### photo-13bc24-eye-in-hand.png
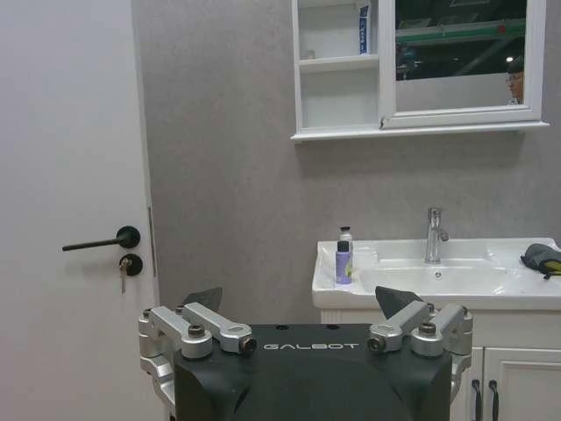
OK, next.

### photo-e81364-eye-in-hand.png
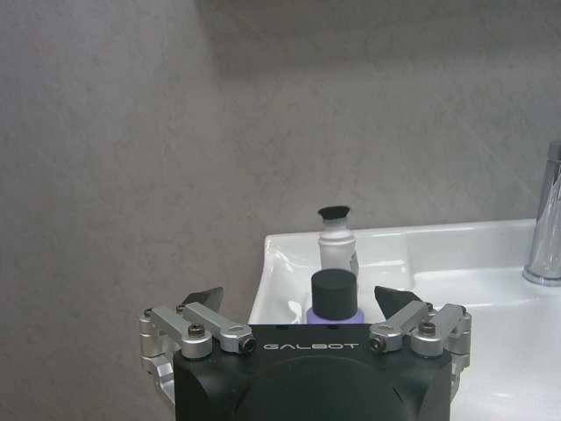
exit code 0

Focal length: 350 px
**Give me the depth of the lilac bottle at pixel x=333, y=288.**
247 mm.

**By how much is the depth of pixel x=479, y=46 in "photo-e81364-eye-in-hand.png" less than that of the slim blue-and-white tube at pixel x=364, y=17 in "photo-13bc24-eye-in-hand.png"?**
689 mm.

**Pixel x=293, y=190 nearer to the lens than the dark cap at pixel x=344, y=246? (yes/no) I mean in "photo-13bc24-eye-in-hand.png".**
No.

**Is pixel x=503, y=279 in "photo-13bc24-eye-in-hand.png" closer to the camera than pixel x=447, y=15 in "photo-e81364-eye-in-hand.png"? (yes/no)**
No.

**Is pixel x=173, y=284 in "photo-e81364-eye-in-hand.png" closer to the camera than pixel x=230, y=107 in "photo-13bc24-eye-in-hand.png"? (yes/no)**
Yes.

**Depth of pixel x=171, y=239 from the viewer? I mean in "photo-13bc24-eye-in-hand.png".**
1381 mm.

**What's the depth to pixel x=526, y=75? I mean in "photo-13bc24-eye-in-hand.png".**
1048 mm.

